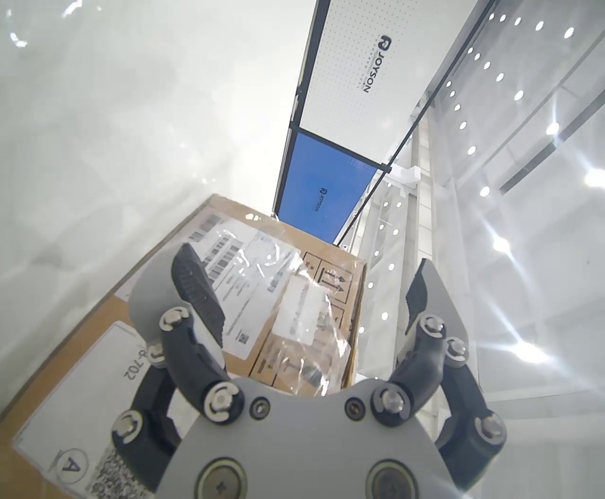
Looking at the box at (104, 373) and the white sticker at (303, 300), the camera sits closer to the box.
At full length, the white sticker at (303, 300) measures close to 4.9 cm.
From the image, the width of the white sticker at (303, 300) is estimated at 3.0 cm.
